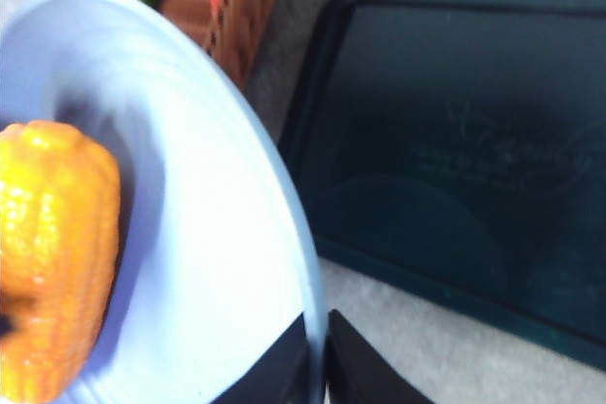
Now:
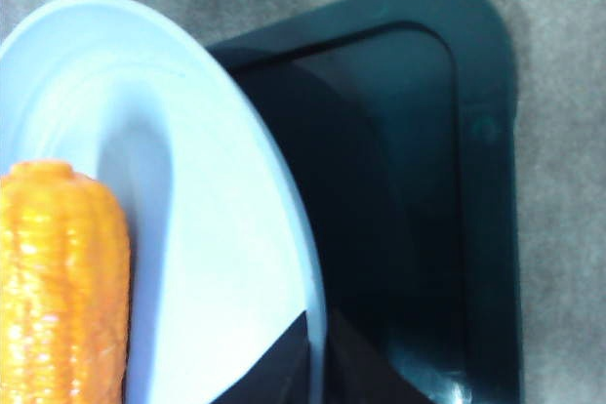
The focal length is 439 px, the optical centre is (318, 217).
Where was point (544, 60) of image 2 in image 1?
out of view
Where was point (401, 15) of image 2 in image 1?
out of view
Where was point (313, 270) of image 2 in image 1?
moved
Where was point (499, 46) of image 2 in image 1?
out of view
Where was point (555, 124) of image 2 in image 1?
out of view
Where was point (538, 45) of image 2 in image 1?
out of view
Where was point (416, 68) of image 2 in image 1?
out of view
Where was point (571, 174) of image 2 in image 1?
out of view
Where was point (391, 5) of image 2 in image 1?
out of view
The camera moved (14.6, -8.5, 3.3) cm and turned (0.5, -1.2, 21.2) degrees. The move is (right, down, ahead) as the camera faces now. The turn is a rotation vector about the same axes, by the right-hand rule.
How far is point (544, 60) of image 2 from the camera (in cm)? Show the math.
Match in image 1: out of view, so can't triangulate
Depth by eye ~ 10.7 cm
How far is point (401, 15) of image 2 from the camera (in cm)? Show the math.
Match in image 1: out of view, so can't triangulate
Depth by eye ~ 11.7 cm
